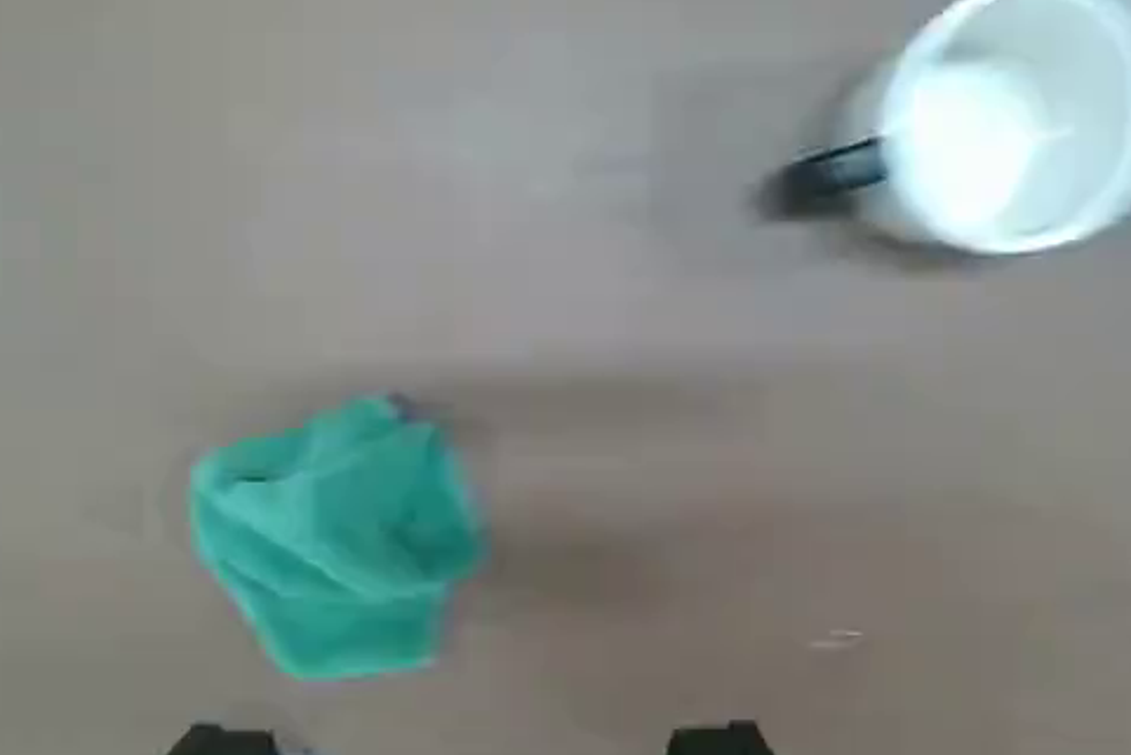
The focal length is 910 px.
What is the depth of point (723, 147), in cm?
40.8
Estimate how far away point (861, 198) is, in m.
0.40
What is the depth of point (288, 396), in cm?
43.9
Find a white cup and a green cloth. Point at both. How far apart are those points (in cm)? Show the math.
White cup: at (1024, 123), depth ≈ 38.3 cm
Green cloth: at (337, 530), depth ≈ 41.7 cm
Offset across the image ≈ 34.6 cm
Depth offset = 41.7 - 38.3 = 3.4 cm
Straight-line distance = sqrt(offset across the image^2 + depth offset^2) = sqrt(34.6^2 + 3.4^2) = 34.8 cm
